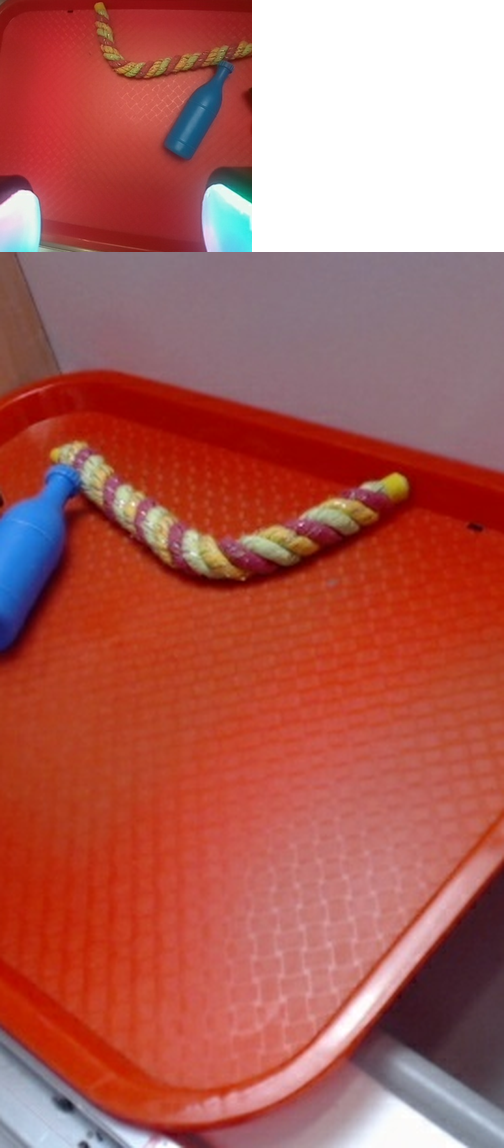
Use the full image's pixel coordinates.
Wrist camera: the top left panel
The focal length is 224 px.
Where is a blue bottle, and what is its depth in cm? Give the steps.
Position in the image: (197, 115)
Edges: (175, 153), (228, 63)
Span in pixels = sqrt((228 - 175)^2 + (153 - 63)^2) = 104 px
Physical span: about 10.9 cm
Depth = focal length * physical span / span in pixels = 224 * 10.9 / 104 = 23.5 cm
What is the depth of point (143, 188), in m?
0.246
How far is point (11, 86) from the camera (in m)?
0.280
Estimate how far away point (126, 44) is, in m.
0.263
